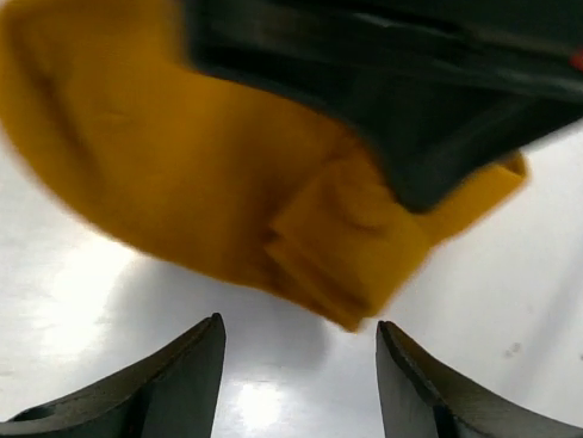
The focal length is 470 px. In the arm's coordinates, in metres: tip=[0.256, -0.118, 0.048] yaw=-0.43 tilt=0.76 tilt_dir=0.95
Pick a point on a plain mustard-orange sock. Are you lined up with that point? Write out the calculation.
Plain mustard-orange sock: pixel (212, 174)
Where the gripper would land, going straight down: (287, 306)
Error right in the image ≈ -0.028 m
Error up in the image ≈ 0.050 m
Image right, in the arm's axes = (cos(yaw), sin(yaw)) = (cos(-0.43), sin(-0.43)) = (0.909, -0.417)
Image up, in the arm's axes = (-sin(yaw), cos(yaw)) = (0.417, 0.909)
Move = error right × image right + error up × image up = -0.028 × (0.909, -0.417) + 0.050 × (0.417, 0.909) = (-0.005, 0.057) m
Goal = tip + move = (0.256, -0.118) + (-0.005, 0.057) = (0.251, -0.061) m
Length of the move = √((-0.005)² + 0.057²) = 0.057 m
Lined up (within 0.02 m)? 0.057 ≥ 0.02, so no
